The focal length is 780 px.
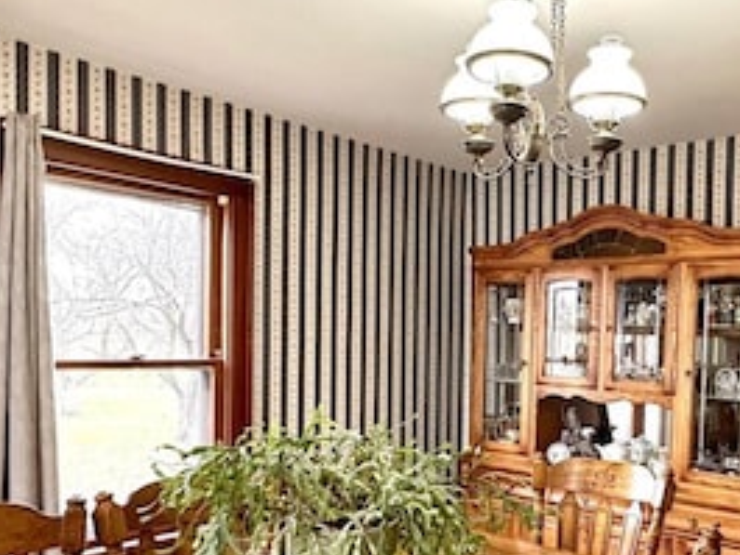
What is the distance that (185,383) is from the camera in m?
3.54

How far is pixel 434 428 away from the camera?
440 cm

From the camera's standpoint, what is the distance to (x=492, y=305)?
13.1 feet

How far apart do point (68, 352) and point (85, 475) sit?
0.49 metres

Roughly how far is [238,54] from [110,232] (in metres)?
0.93

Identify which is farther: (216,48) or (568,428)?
(568,428)

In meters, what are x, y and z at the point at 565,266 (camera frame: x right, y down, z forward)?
(0.94, -0.04, 3.63)

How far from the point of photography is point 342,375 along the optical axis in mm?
3954

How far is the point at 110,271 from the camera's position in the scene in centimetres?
336

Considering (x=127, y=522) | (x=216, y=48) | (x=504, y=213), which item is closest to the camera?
(x=127, y=522)

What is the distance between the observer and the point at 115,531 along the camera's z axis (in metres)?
1.95

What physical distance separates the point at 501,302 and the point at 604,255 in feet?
2.19

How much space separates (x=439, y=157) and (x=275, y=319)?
1303mm

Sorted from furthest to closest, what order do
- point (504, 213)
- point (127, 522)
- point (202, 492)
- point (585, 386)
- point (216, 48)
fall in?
point (504, 213), point (585, 386), point (216, 48), point (127, 522), point (202, 492)

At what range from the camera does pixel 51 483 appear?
283cm

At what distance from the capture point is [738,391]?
306 cm

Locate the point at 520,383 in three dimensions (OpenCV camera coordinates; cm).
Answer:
(77, 54, 381)

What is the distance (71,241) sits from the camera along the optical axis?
326cm

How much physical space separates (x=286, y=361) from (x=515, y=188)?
165 centimetres

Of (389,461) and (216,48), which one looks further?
(216,48)

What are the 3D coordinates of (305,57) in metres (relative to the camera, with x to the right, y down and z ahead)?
(-0.20, -0.76, 2.93)

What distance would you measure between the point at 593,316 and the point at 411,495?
225 cm

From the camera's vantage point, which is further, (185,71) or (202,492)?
(185,71)
